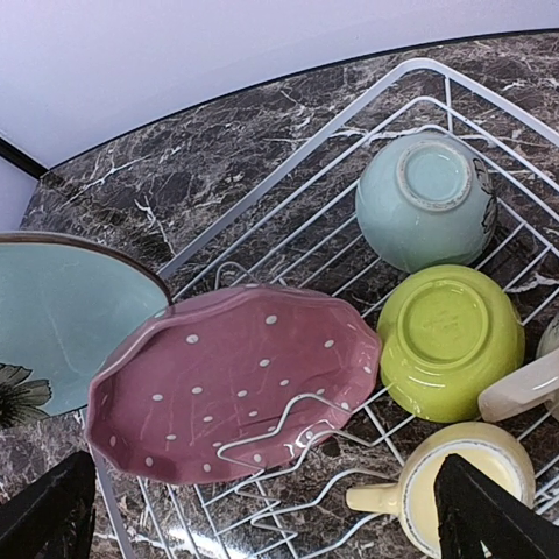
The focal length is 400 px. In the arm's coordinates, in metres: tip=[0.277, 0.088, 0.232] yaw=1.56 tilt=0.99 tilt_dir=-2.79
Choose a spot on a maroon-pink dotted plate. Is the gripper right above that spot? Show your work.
Maroon-pink dotted plate: pixel (204, 379)
Going straight down, the gripper lands at: (407, 461)
Error right in the picture ≈ -0.092 m
Error up in the picture ≈ 0.054 m
Picture right, in the arm's axes = (cos(yaw), sin(yaw)) = (cos(1.56), sin(1.56)) = (0.011, 1.000)
Picture up, in the arm's axes = (-sin(yaw), cos(yaw)) = (-1.000, 0.011)
Move = error right × picture right + error up × picture up = -0.092 × (0.011, 1.000) + 0.054 × (-1.000, 0.011) = (-0.055, -0.091) m
Target = tip + move = (0.277, 0.088) + (-0.055, -0.091) = (0.222, -0.003) m
Length of the move = √((-0.055)² + (-0.091)²) = 0.106 m
Lined up (within 0.02 m)? 0.106 ≥ 0.02, so no
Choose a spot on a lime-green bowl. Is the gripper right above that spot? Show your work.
Lime-green bowl: pixel (451, 331)
Going straight down, the gripper lands at: (407, 461)
Error right in the picture ≈ 0.047 m
Error up in the picture ≈ 0.077 m
Picture right, in the arm's axes = (cos(yaw), sin(yaw)) = (cos(1.56), sin(1.56)) = (0.011, 1.000)
Picture up, in the arm's axes = (-sin(yaw), cos(yaw)) = (-1.000, 0.011)
Move = error right × picture right + error up × picture up = 0.047 × (0.011, 1.000) + 0.077 × (-1.000, 0.011) = (-0.076, 0.048) m
Target = tip + move = (0.277, 0.088) + (-0.076, 0.048) = (0.201, 0.136) m
Length of the move = √((-0.076)² + 0.048²) = 0.090 m
Lined up (within 0.02 m)? 0.090 ≥ 0.02, so no
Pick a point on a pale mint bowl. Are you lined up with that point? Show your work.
Pale mint bowl: pixel (424, 192)
Going straight down, the gripper lands at: (407, 461)
Error right in the picture ≈ 0.049 m
Error up in the picture ≈ 0.168 m
Picture right, in the arm's axes = (cos(yaw), sin(yaw)) = (cos(1.56), sin(1.56)) = (0.011, 1.000)
Picture up, in the arm's axes = (-sin(yaw), cos(yaw)) = (-1.000, 0.011)
Move = error right × picture right + error up × picture up = 0.049 × (0.011, 1.000) + 0.168 × (-1.000, 0.011) = (-0.167, 0.051) m
Target = tip + move = (0.277, 0.088) + (-0.167, 0.051) = (0.110, 0.139) m
Length of the move = √((-0.167)² + 0.051²) = 0.175 m
Lined up (within 0.02 m)? 0.175 ≥ 0.02, so no
